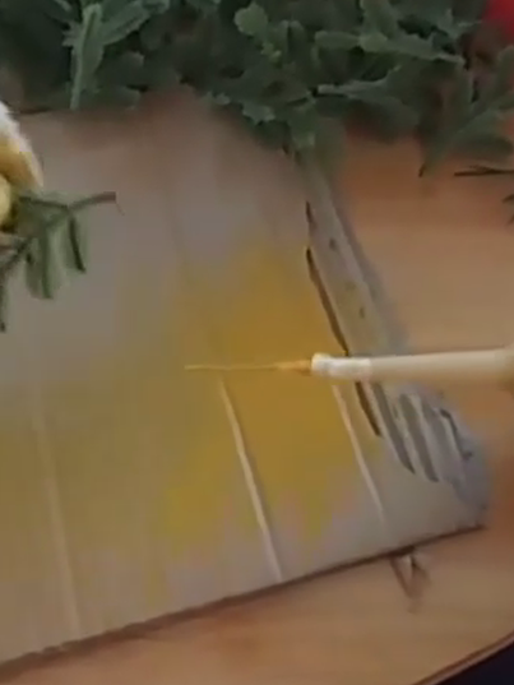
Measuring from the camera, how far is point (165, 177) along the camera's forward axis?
428mm

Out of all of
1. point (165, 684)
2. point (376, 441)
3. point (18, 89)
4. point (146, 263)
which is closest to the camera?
point (165, 684)

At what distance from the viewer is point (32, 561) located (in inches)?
13.33

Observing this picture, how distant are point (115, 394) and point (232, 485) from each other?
63mm

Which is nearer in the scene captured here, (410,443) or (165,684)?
(165,684)

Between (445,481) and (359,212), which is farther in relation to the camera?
(359,212)

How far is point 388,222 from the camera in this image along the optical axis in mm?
434

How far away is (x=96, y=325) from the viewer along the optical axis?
387mm

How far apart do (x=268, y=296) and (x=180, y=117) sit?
109mm

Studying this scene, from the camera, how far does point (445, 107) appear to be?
0.439 metres

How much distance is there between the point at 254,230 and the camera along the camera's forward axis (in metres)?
0.415

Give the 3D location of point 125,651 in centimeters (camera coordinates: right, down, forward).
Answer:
(-4.8, 11.2, 33.1)

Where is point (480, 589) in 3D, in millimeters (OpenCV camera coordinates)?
(83, 92, 338)

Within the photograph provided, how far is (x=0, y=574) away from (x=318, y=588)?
0.119 m

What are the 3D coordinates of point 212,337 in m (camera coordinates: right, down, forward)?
(-0.019, -0.002, 0.387)

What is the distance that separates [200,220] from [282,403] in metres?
0.102

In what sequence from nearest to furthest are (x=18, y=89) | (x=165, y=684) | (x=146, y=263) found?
(x=165, y=684) < (x=146, y=263) < (x=18, y=89)

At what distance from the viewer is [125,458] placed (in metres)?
0.360

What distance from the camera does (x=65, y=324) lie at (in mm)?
387

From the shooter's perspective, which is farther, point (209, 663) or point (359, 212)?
point (359, 212)

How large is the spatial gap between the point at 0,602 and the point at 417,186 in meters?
0.263

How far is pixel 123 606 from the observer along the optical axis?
32.9 centimetres

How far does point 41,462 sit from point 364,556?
0.431 ft
